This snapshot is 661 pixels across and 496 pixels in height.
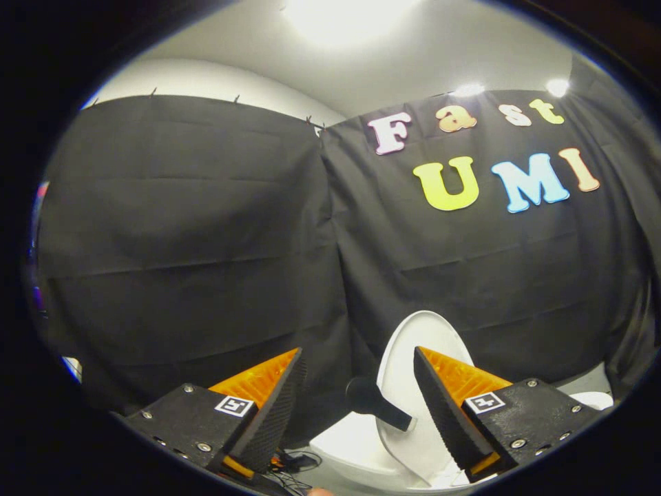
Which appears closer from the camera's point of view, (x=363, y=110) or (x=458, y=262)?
(x=458, y=262)

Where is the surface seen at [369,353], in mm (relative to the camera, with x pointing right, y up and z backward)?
(187, -628, -1047)

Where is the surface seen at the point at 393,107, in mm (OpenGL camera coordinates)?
(385, 1122, -1229)

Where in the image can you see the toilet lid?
(401, 372)

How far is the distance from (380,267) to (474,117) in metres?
1.21

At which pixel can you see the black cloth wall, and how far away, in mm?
(191, 241), 728 mm

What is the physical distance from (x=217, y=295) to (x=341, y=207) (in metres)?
0.85

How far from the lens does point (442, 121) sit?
1.05 m

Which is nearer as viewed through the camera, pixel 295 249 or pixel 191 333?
pixel 191 333

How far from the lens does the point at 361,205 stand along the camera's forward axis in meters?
1.18

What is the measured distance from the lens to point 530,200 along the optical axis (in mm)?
741

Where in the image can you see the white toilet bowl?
[363,451]

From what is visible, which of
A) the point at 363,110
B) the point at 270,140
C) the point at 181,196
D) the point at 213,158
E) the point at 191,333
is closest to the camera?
the point at 191,333

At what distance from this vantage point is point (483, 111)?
0.90 meters

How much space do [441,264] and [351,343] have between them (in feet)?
2.04

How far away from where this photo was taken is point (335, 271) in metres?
1.13

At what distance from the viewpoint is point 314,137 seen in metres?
1.44

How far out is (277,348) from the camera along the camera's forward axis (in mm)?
780

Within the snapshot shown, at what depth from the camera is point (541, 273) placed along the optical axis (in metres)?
0.68

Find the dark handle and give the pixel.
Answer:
[376,404]

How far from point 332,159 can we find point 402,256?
0.82 meters
